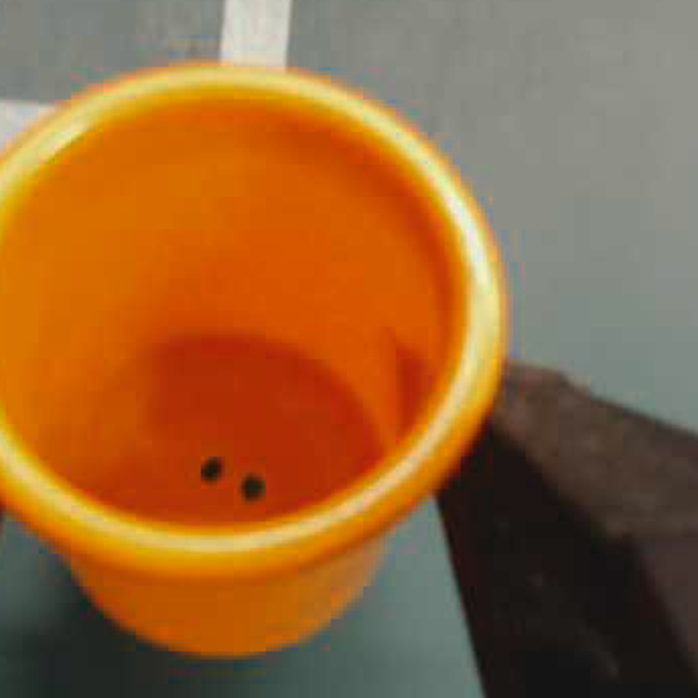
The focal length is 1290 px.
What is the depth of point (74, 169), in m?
0.14
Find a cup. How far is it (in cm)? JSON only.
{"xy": [218, 297], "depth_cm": 16.1}
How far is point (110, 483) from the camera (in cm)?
16.9
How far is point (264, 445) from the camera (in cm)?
17.3
